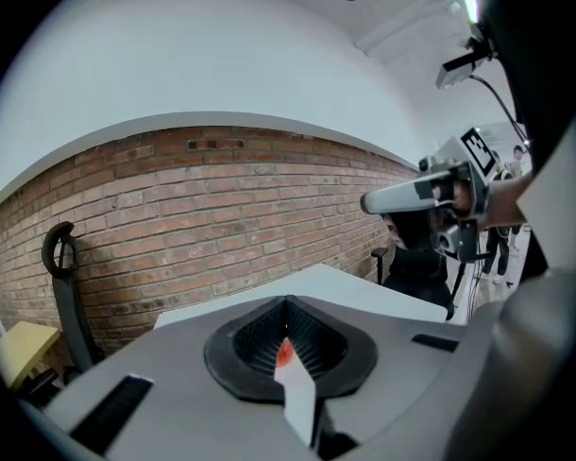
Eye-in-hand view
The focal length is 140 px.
What's the range from the camera to the brick wall at (221, 208)? Use a full sentence.
Answer:
The estimated depth of the brick wall at (221, 208) from the camera is 510 mm.
Which one's nearer, the point at (363, 146) or the point at (347, 121)? Use a full sentence.
Answer:
In this photo, of the point at (363, 146) and the point at (347, 121), the one closer to the camera is the point at (347, 121).
So how far away from us is the point at (389, 271) in this picture? Use a full sentence.
Answer:
The camera sees the point at (389, 271) at a depth of 1064 mm.
Please compute the straight-line distance between the point at (335, 125) and the brick wall at (221, 208). Use a full sentence.
Answer:
Taking depth into account, the point at (335, 125) and the brick wall at (221, 208) are 662 mm apart.
Compute the norm of the vector from the point at (228, 196) to the point at (363, 146). Use a full sentence.
Answer:
Going straight from the point at (228, 196) to the point at (363, 146) covers 895 mm.
